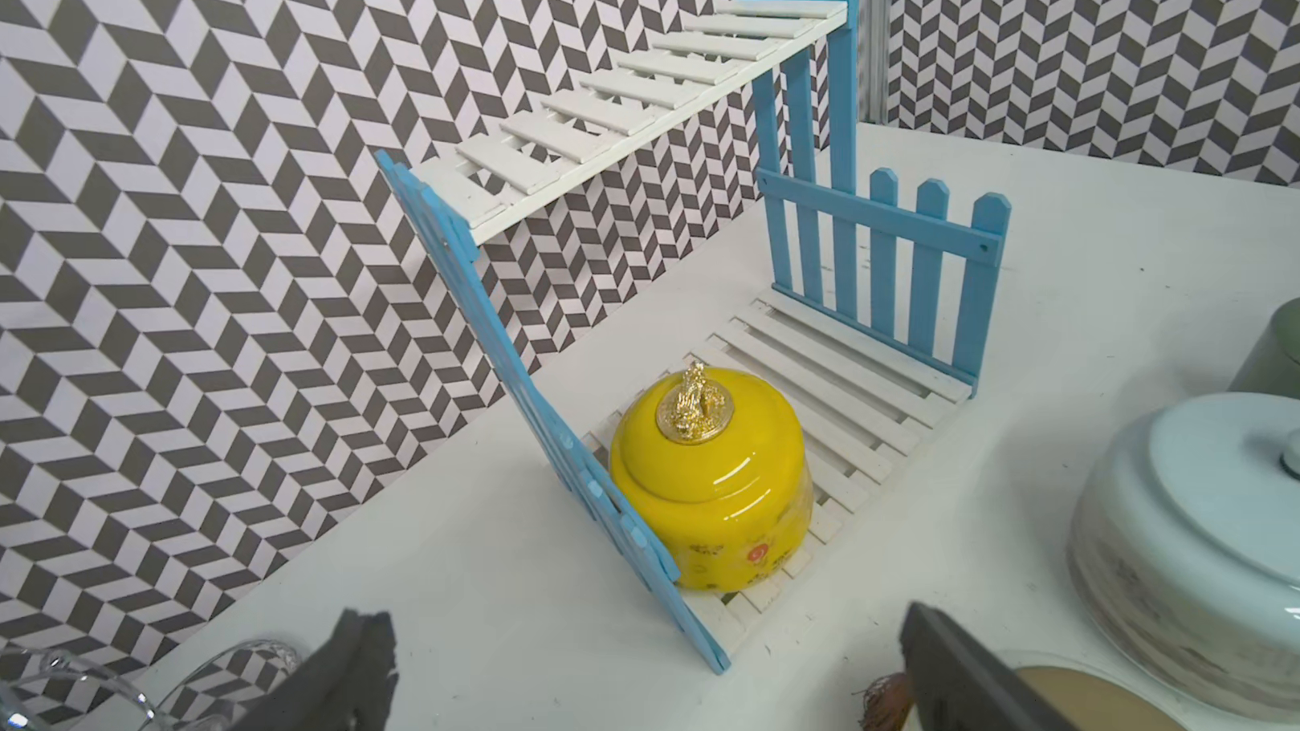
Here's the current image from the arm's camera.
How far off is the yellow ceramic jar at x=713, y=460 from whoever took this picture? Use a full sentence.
The depth of the yellow ceramic jar at x=713, y=460 is 32.8 centimeters.
